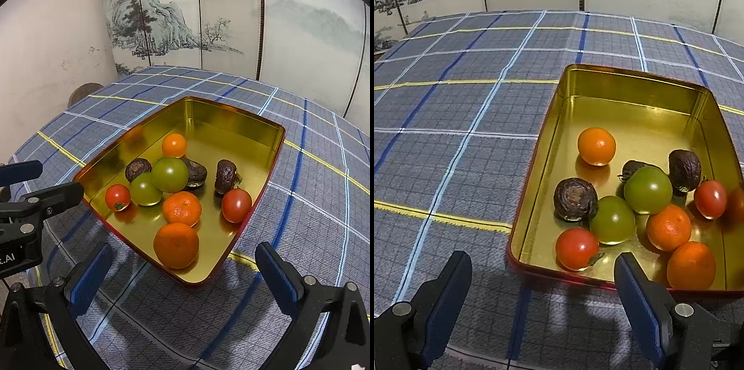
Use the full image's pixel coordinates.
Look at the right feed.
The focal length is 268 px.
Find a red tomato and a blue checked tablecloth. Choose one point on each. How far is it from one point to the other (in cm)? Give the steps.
Red tomato: at (576, 249), depth ≈ 18.1 cm
Blue checked tablecloth: at (436, 161), depth ≈ 27.5 cm
Offset in the image plane ≈ 15.6 cm
Depth offset = 27.5 − 18.1 = 9.4 cm
Straight-line distance = √(offset in the image plane² + depth offset²) = √(15.6² + 9.4²) = 18.2 cm
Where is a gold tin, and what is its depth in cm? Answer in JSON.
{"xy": [632, 117], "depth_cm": 29.3}
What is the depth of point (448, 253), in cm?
21.2
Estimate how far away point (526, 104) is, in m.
0.322
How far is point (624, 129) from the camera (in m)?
0.283
